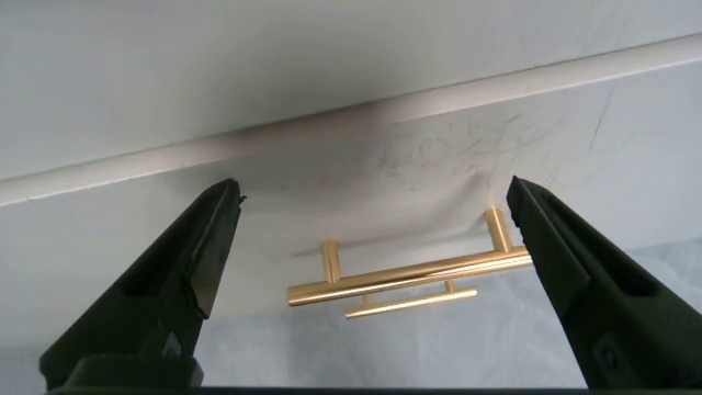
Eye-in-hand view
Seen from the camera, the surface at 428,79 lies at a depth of 14.4 cm.
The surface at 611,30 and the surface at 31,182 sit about 24.1 cm from each other.
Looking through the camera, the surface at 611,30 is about 13.3 cm away.
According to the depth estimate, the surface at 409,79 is 14.2 cm from the camera.
